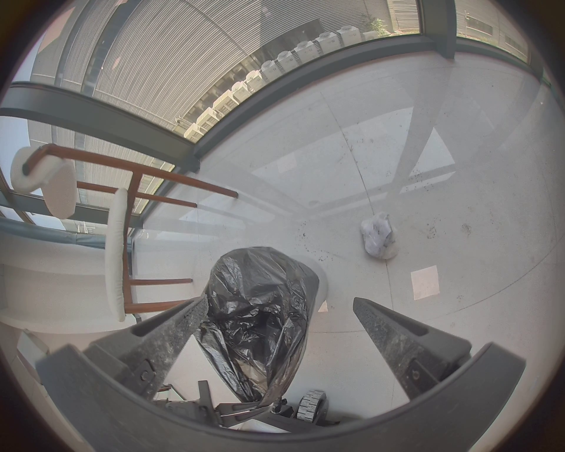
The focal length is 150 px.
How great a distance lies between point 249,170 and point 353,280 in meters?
0.566

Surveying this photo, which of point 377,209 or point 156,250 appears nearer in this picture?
point 377,209

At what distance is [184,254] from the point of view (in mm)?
827

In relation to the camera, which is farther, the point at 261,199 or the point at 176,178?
the point at 261,199

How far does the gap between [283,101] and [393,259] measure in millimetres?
760

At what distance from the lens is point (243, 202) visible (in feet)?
2.015

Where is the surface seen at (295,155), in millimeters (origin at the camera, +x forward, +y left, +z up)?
(517, -47, 256)

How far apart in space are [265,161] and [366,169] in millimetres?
379

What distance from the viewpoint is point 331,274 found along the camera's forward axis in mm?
417

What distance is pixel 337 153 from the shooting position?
17.41 inches

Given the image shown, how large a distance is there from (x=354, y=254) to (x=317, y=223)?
5.58 inches

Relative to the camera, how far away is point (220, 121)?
2.315 feet

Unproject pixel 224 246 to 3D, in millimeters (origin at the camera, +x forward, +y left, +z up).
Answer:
(641, 252, -85)

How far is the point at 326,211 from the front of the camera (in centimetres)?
44.3

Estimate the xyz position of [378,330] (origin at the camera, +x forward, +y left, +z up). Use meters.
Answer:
(0.062, -0.050, -0.054)

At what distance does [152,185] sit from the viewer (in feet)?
3.485

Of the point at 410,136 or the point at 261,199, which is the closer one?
the point at 410,136

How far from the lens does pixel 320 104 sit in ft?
1.593

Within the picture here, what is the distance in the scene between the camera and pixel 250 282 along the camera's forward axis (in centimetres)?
23.3

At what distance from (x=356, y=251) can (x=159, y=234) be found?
1.443m

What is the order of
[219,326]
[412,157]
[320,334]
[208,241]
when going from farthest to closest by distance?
[208,241] > [320,334] > [412,157] > [219,326]

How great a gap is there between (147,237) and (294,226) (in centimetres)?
170.5

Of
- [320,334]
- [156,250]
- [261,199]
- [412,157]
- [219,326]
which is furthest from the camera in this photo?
[156,250]
